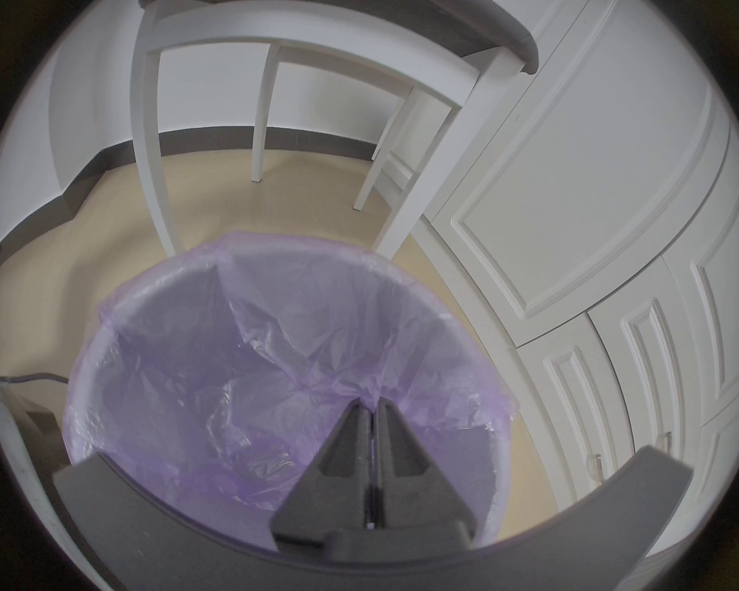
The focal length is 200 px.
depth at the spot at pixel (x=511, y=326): 40.4 centimeters
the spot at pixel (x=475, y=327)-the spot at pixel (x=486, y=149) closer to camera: The spot at pixel (x=486, y=149)
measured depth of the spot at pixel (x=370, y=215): 60.9 centimeters
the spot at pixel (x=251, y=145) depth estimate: 58.8 centimeters
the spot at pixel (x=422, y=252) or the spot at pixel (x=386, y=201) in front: The spot at pixel (x=422, y=252)
